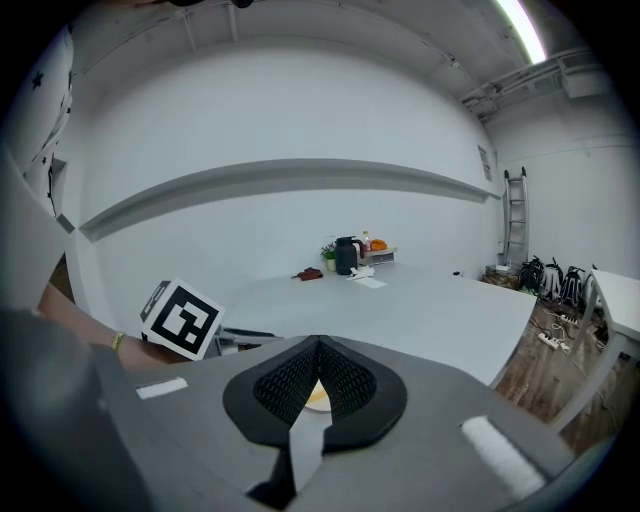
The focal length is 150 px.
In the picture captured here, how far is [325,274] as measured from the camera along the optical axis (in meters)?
0.926

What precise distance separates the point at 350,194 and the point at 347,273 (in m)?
0.598

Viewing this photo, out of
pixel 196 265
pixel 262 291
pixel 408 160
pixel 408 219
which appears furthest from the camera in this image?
pixel 408 219

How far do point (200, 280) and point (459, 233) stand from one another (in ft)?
8.545

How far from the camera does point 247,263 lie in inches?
36.34

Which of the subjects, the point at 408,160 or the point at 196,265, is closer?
the point at 196,265

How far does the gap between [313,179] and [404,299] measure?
91.8 cm

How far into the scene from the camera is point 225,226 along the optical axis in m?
0.866

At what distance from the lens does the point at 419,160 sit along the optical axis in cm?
102.1

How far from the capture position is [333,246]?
987 millimetres

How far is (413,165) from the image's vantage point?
100.8cm

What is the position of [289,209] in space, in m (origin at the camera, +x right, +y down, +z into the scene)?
(-0.207, -0.308, 0.962)

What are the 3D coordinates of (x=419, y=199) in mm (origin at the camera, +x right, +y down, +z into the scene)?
(934, -537, 1236)

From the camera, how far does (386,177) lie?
3.693 ft

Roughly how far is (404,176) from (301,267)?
1205 mm

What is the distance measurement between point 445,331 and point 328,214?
0.923 meters

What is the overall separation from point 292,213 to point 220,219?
473 mm

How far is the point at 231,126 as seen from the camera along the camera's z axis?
677 millimetres

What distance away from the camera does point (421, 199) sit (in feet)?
4.080

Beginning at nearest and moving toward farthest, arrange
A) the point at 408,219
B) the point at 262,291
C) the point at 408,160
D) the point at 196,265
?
the point at 262,291, the point at 196,265, the point at 408,160, the point at 408,219

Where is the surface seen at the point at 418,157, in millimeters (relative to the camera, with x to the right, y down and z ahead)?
(828, -837, 1016)

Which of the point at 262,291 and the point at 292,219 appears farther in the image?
the point at 292,219

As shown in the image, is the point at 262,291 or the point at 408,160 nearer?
the point at 262,291
